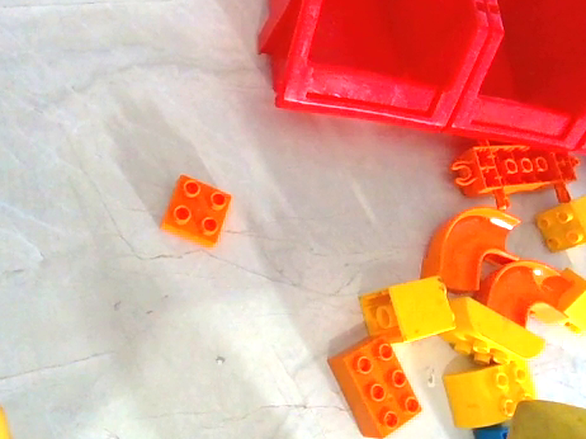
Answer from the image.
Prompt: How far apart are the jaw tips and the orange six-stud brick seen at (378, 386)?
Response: ~19.4 cm

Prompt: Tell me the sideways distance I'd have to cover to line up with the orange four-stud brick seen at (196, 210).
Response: 3.1 cm to the left

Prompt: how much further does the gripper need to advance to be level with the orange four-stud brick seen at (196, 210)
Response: ~18.4 cm

